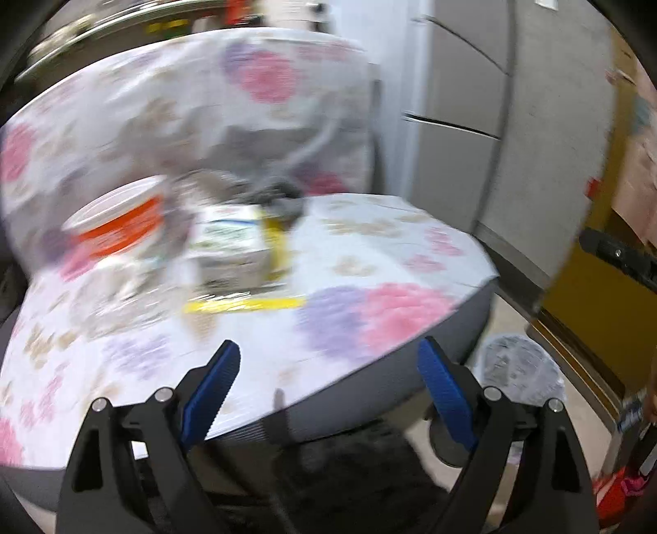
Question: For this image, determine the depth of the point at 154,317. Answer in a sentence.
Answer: Its depth is about 19.5 cm.

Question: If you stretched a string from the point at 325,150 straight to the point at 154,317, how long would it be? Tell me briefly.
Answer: Straight line: 40.0 cm.

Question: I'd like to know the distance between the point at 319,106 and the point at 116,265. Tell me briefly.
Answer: Roughly 40.4 cm in a straight line.

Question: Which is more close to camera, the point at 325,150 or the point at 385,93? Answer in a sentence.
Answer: It's the point at 325,150.

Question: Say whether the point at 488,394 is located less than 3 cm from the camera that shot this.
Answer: no

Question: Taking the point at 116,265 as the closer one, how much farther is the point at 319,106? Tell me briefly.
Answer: By about 19.2 cm.

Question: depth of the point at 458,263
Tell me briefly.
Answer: 28.0 cm from the camera.

